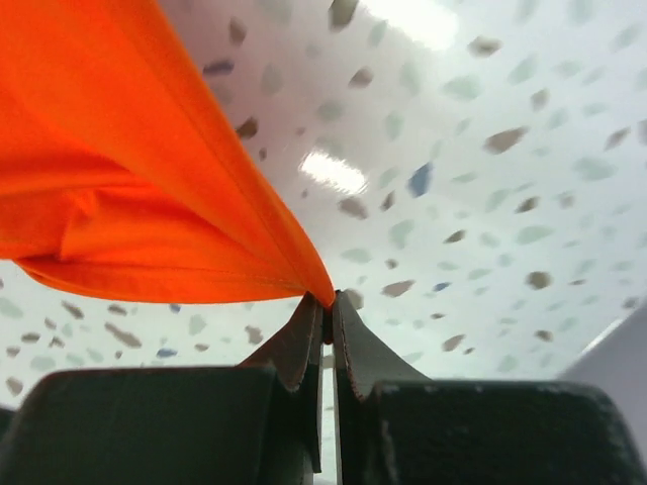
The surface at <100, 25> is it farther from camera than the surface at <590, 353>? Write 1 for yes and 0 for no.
0

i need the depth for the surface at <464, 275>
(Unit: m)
0.282 m

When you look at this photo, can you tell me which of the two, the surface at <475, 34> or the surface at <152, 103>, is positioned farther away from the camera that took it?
the surface at <475, 34>

